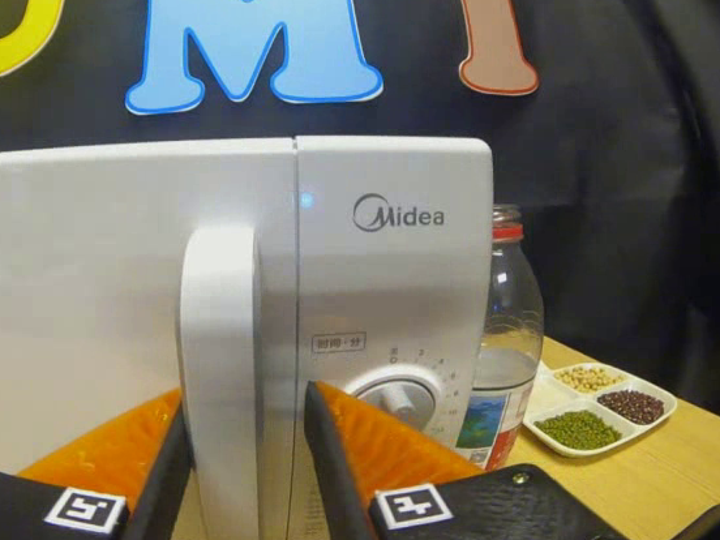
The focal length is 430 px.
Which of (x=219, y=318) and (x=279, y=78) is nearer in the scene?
(x=219, y=318)

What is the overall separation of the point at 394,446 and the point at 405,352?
49 mm

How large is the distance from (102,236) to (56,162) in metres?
0.034

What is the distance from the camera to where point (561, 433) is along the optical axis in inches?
12.08

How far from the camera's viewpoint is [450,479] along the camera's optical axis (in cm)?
9.2

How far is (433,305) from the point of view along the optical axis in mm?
152

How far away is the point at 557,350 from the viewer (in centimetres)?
49.7

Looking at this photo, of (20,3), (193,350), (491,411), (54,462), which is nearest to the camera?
(54,462)

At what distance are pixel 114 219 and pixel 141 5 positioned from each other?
52.8 centimetres

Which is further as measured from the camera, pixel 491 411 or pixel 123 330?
pixel 491 411

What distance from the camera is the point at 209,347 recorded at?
0.362 feet

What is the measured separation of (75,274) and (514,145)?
0.576 m

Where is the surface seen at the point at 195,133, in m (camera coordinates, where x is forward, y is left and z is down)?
(0.468, 0.197, -0.191)

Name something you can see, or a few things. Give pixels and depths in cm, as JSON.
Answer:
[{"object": "round silver dial", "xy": [402, 401], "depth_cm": 14.9}, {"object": "control panel", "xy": [394, 292], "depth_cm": 14.7}]

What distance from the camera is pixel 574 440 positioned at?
29.3cm

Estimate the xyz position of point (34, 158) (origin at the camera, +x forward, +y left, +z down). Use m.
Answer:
(0.109, 0.109, -0.042)

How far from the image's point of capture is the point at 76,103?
0.427 meters

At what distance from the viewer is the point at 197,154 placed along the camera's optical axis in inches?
4.82
